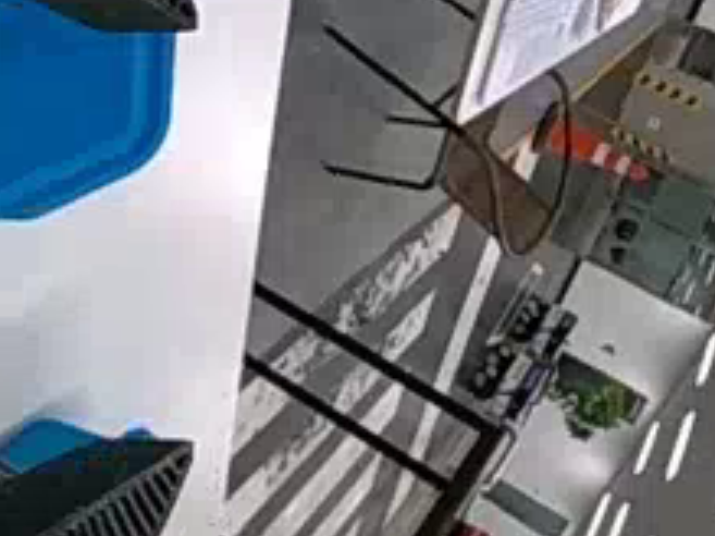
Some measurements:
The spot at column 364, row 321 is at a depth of 3.62 m.
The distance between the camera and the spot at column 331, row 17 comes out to 2.00 m.
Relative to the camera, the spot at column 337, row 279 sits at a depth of 3.05 m.
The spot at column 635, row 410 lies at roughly 9.66 m from the camera.
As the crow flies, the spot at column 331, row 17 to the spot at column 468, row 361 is 5.85 m.
